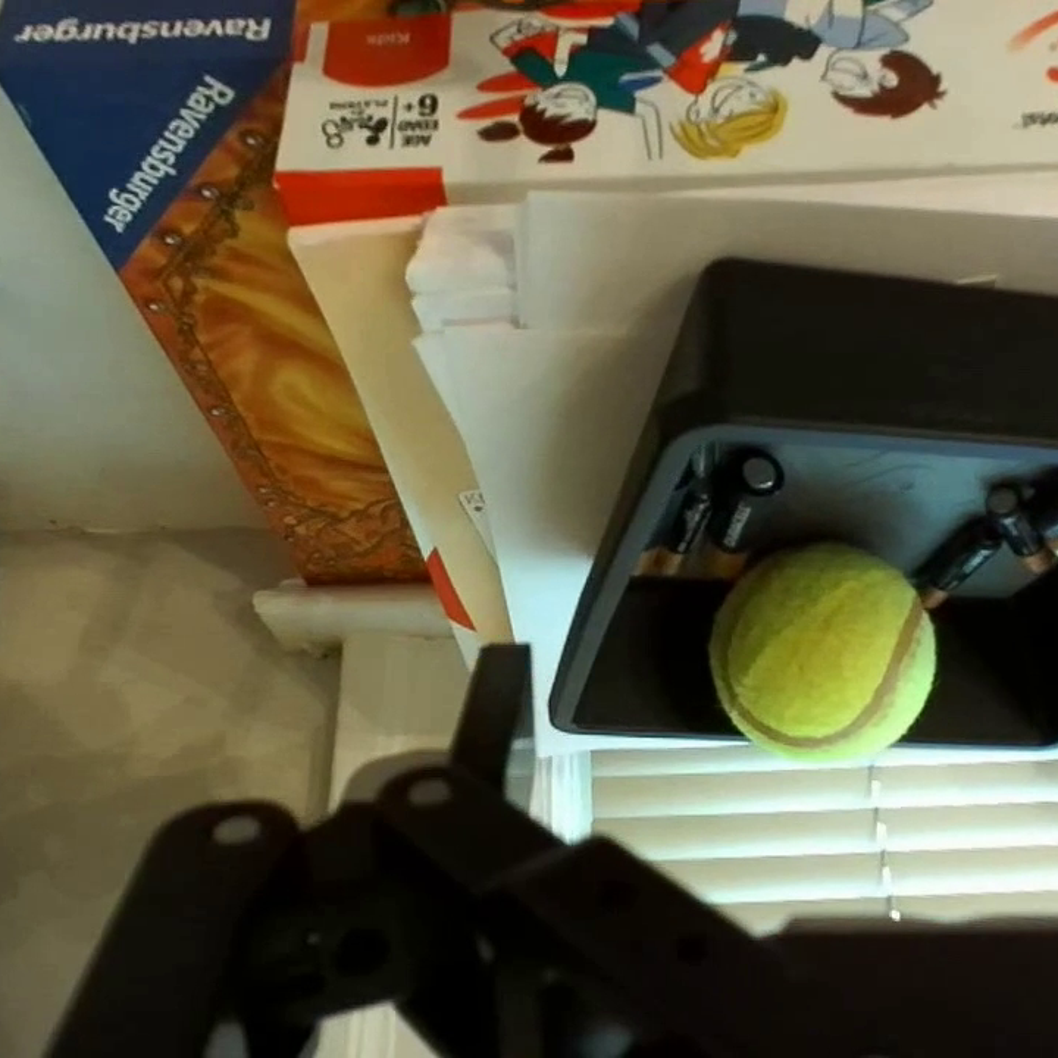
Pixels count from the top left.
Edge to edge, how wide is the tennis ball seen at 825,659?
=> 61 mm
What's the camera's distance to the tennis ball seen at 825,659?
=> 286 mm
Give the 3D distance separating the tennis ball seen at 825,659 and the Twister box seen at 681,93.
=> 145 mm
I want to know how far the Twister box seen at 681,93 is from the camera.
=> 225 mm
